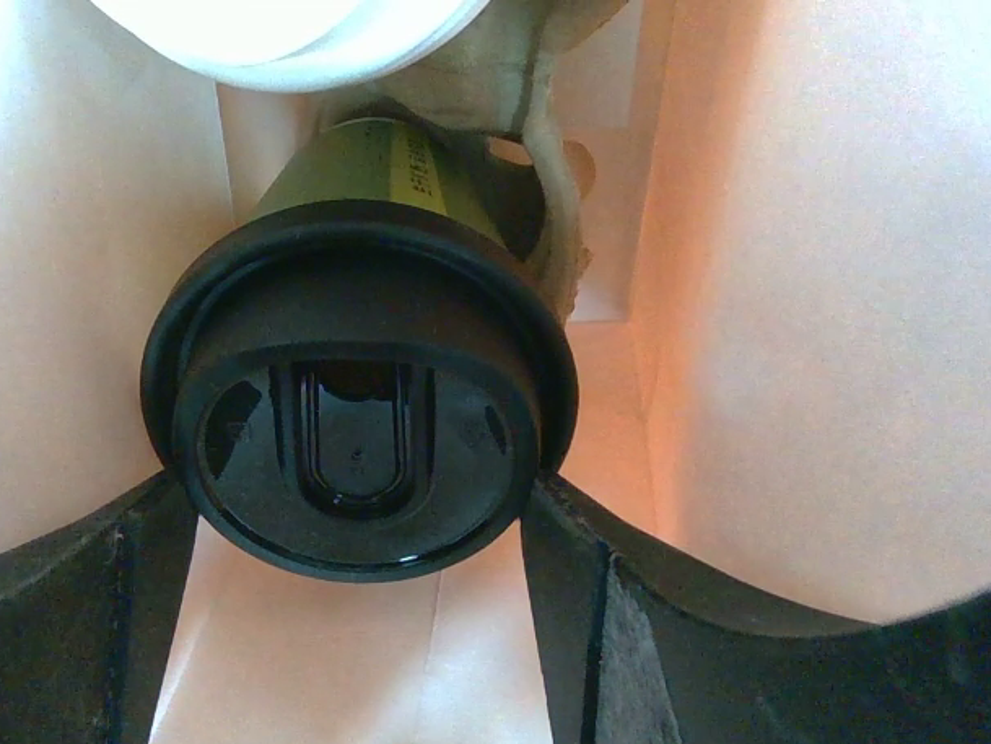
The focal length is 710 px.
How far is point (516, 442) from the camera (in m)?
0.132
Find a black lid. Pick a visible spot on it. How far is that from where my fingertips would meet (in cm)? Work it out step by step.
Where the fingertips would meet: at (356, 481), depth: about 14.9 cm
Black lid: at (360, 391), depth: about 13.4 cm
Ahead = object depth - fingertip depth = 13.4 - 14.9 = -1.5 cm
Right of the fingertips: about 0.2 cm
Down from the fingertips: about -1.9 cm
Distance = sqrt(ahead^2 + right^2 + down^2) = sqrt((-1.5)^2 + 0.2^2 + (-1.9)^2) = 2.4 cm
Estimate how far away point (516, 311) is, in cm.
13.4
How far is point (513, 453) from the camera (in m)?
0.134
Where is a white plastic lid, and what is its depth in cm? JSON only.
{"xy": [337, 57], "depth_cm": 12.7}
